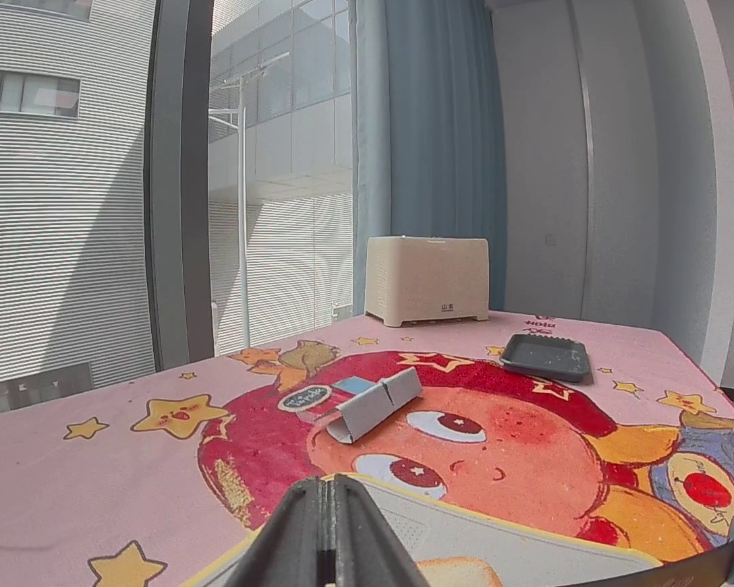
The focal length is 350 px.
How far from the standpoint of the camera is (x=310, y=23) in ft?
3.567

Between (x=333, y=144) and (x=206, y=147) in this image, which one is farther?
(x=333, y=144)

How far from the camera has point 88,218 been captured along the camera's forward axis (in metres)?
0.582

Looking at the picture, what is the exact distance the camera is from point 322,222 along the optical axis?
48.41 inches

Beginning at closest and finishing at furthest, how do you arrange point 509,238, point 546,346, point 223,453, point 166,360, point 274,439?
1. point 223,453
2. point 274,439
3. point 546,346
4. point 166,360
5. point 509,238

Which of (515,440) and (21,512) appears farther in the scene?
(515,440)

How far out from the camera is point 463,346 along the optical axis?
0.513 m

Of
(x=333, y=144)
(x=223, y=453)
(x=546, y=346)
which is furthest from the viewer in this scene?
(x=333, y=144)

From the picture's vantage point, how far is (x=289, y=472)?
20.6cm

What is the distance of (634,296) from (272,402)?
106.17 inches

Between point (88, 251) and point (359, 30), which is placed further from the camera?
point (359, 30)

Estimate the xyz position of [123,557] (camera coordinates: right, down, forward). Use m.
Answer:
(-0.111, 0.126, 0.115)

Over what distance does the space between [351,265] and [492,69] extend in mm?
2121

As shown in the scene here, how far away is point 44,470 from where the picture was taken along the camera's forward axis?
15.6cm

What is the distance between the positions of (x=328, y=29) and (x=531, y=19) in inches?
85.21

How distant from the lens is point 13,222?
45.2cm

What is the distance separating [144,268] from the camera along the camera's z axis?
0.706 metres

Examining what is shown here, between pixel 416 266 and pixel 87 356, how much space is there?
0.708 metres

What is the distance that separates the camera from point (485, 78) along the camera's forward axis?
2.147 metres

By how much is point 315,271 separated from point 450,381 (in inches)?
35.68

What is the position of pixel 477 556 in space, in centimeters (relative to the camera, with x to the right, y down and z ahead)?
(5.6, 12.2, 14.0)

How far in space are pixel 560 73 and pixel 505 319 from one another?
8.439 ft

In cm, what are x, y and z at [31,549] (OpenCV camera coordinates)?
(-15.9, 12.7, 9.8)
